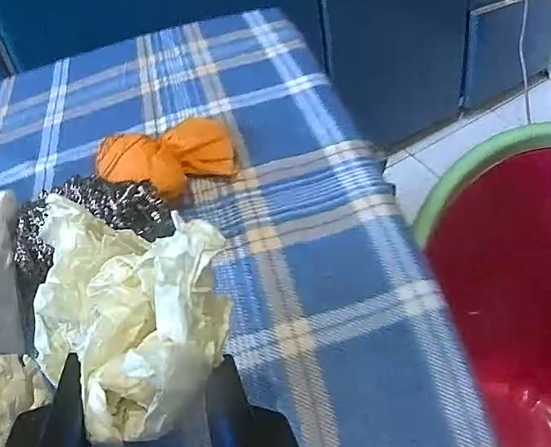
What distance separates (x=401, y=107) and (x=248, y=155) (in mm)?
828

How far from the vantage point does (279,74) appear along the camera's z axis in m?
0.298

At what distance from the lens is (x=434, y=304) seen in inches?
6.94

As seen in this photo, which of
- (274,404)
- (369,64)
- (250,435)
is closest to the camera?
(250,435)

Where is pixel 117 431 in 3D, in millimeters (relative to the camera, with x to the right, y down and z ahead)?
(-31, 44, 94)

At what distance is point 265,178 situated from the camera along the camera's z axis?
23.2 centimetres

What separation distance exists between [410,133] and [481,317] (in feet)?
2.519

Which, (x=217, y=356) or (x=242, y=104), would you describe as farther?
(x=242, y=104)

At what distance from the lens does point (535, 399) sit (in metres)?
0.394

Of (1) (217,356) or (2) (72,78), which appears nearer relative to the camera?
(1) (217,356)

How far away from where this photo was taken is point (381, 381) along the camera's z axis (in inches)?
6.24

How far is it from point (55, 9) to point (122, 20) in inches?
3.59

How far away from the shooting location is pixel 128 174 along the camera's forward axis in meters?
0.213

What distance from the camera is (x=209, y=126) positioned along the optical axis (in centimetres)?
24.5

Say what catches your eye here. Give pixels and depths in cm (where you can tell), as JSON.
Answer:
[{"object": "steel scourer", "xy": [108, 211]}, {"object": "crumpled cream paper wad", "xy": [137, 322], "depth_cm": 10.5}]

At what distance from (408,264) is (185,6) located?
560mm

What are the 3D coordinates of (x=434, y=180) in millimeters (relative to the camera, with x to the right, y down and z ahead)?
(338, -90, 1022)

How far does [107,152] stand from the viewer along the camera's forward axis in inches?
8.96
